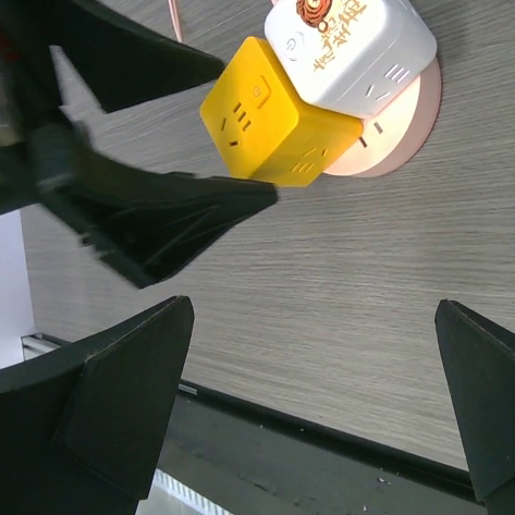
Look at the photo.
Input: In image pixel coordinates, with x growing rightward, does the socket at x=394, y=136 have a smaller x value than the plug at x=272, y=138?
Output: no
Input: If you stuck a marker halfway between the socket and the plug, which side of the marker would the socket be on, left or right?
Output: right
